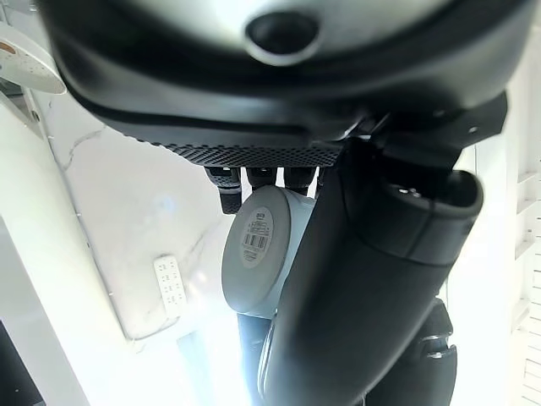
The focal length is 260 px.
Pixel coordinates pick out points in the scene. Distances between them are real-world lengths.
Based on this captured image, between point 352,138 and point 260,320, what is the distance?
0.275 feet

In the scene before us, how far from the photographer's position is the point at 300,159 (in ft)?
0.350

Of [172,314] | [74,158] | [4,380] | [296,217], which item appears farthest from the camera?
[172,314]

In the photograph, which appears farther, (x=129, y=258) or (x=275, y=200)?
(x=129, y=258)

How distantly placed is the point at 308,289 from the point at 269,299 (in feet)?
0.126

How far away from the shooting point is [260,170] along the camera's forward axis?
14.8cm

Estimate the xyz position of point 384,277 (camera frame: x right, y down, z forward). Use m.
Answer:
(0.024, 0.015, 0.061)

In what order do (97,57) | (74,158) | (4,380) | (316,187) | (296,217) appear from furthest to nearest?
(74,158)
(4,380)
(316,187)
(296,217)
(97,57)

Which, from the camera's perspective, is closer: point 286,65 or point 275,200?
point 286,65

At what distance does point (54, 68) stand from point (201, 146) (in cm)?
55.6

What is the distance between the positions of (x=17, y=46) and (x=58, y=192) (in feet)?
0.937

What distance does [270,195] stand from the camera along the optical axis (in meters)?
0.134

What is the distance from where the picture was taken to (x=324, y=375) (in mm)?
72

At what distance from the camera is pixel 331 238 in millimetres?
64

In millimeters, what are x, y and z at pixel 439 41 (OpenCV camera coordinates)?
(26, -28, 42)

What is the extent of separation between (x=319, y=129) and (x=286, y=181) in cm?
10.0

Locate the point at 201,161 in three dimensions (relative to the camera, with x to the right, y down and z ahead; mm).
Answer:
(-32, -21, 103)

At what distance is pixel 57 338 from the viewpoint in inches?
11.06

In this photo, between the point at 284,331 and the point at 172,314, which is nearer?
the point at 284,331

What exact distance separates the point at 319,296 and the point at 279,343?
0.027m

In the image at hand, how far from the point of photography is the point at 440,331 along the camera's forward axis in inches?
3.42

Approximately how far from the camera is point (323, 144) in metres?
0.077

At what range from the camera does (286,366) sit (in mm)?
79
